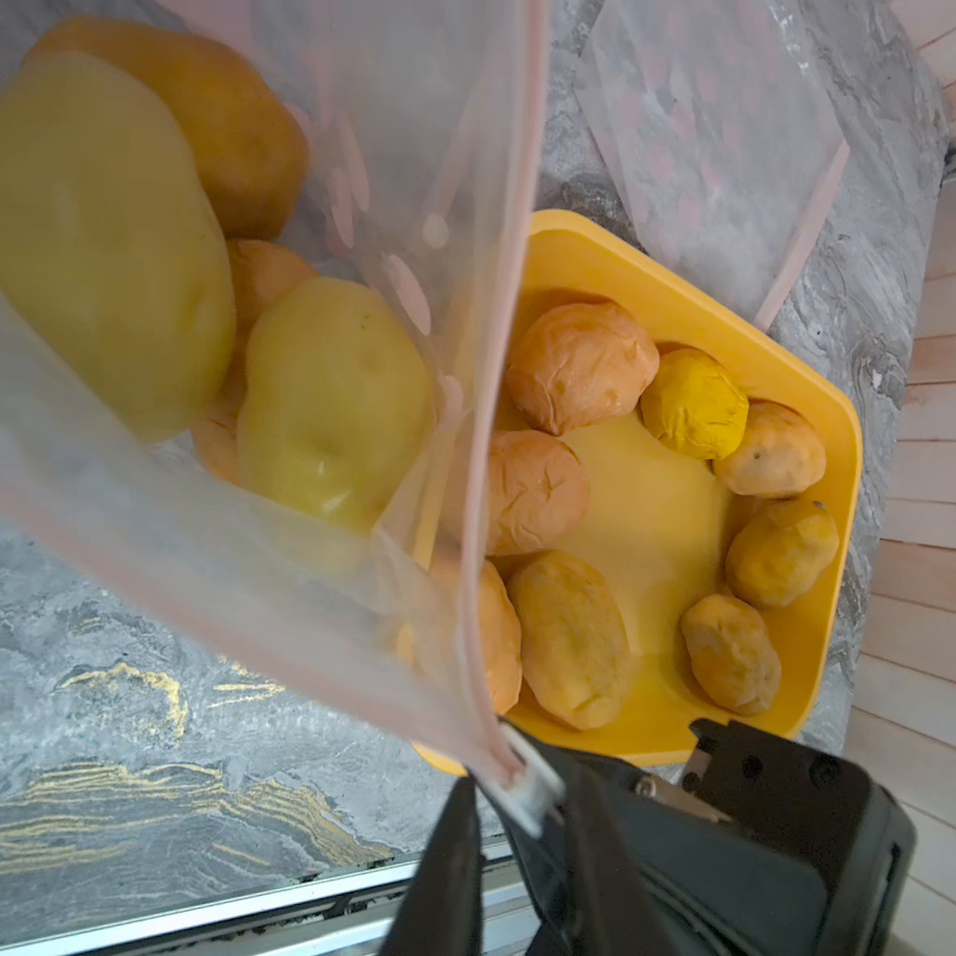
(1) left or right to line up w/ the tray at (x=841, y=511)?
[1] left
[2] right
Solution: [2] right
(2) How far past the fingertips, in the pointing direction, is the tray at (x=841, y=511)?
[1] 292 millimeters
[2] 527 millimeters
Solution: [1] 292 millimeters
(3) How far off is the white zipper slider at (x=530, y=778) from the hand's fingertips?
Solution: 5 millimeters
